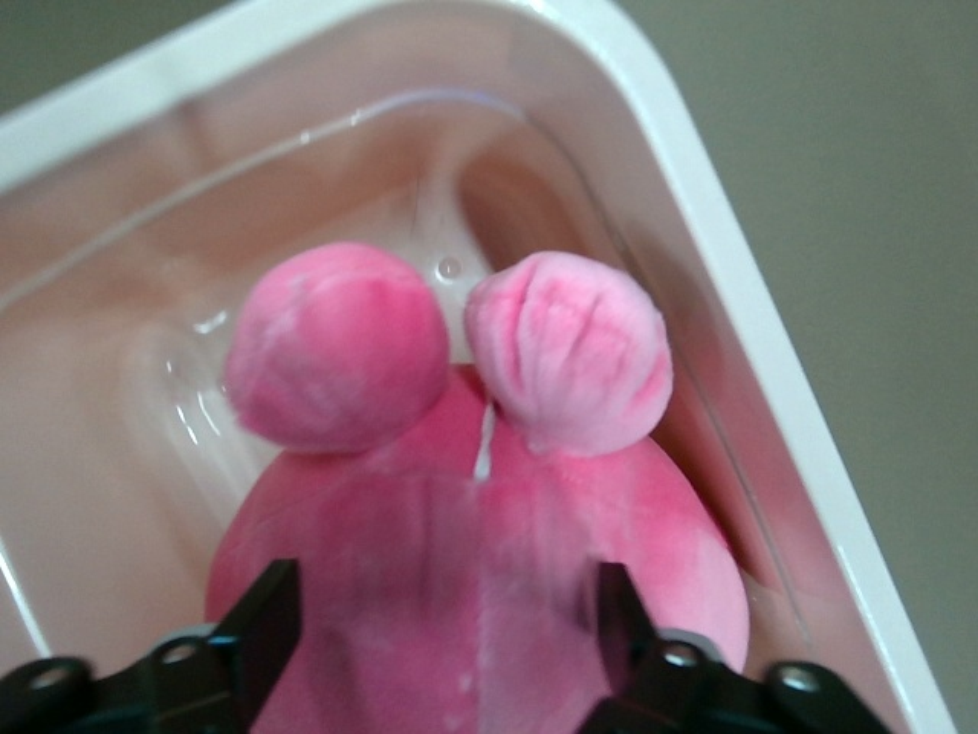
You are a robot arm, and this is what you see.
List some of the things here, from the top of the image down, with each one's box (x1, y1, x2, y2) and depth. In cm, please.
white plastic bin: [0, 0, 954, 734]; 16.7 cm
pink plush toy: [206, 243, 747, 734]; 16.5 cm

